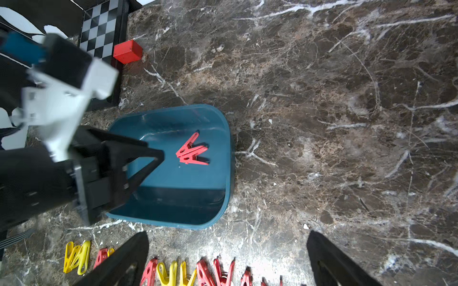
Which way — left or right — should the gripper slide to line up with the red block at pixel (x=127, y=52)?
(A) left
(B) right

(A)

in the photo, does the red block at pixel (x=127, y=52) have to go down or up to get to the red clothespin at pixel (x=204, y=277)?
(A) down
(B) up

(A)

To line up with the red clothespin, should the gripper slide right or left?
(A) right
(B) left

(B)

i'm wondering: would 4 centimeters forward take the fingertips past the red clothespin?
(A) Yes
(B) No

(B)

